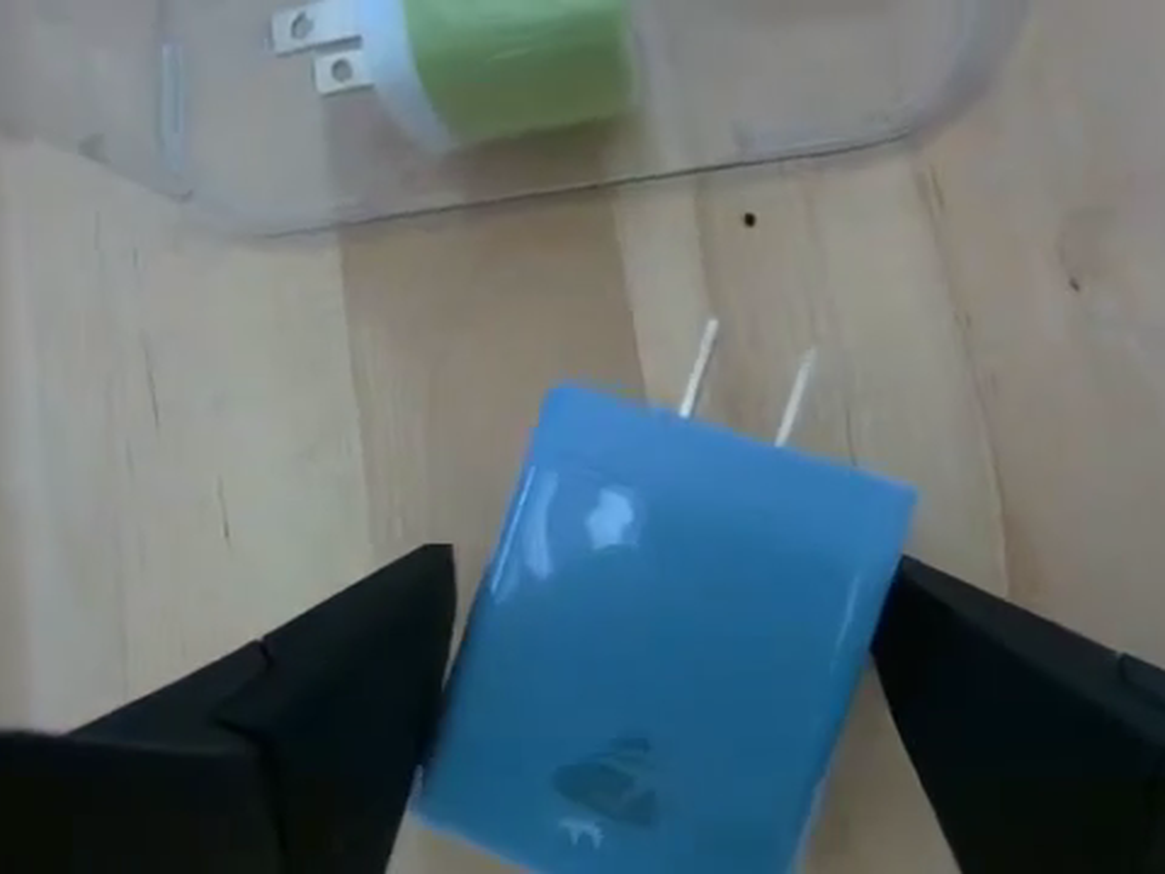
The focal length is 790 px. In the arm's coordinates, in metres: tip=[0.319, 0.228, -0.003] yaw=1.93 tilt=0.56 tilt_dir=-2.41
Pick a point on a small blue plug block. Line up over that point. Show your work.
Small blue plug block: at (649, 634)
Going straight down, the gripper lands at: (657, 581)
Offset right in the image ≈ 0.002 m
Offset up in the image ≈ -0.006 m
Image right, in the arm's axes = (cos(yaw), sin(yaw)) = (cos(1.93), sin(1.93)) = (-0.352, 0.936)
Image up, in the arm's axes = (-sin(yaw), cos(yaw)) = (-0.936, -0.352)
Move = offset right × image right + offset up × image up = 0.002 × (-0.352, 0.936) + (-0.006) × (-0.936, -0.352) = (0.005, 0.004) m
New position = tip + move = (0.319, 0.228) + (0.005, 0.004) = (0.324, 0.232) m
Distance to move = √(0.005² + 0.004²) = 0.006 m
Lined up before the move (within 0.02 m)? 0.006 < 0.02, so yes
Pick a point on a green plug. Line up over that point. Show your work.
Green plug: at (506, 57)
Going straight down, the gripper lands at: (657, 581)
Offset right in the image ≈ -0.015 m
Offset up in the image ≈ 0.068 m
Image right, in the arm's axes = (cos(yaw), sin(yaw)) = (cos(1.93), sin(1.93)) = (-0.352, 0.936)
Image up, in the arm's axes = (-sin(yaw), cos(yaw)) = (-0.936, -0.352)
Move = offset right × image right + offset up × image up = -0.015 × (-0.352, 0.936) + 0.068 × (-0.936, -0.352) = (-0.058, -0.038) m
New position = tip + move = (0.319, 0.228) + (-0.058, -0.038) = (0.261, 0.190) m
Distance to move = √((-0.058)² + (-0.038)²) = 0.069 m
Lined up before the move (within 0.02 m)? 0.069 ≥ 0.02, so no
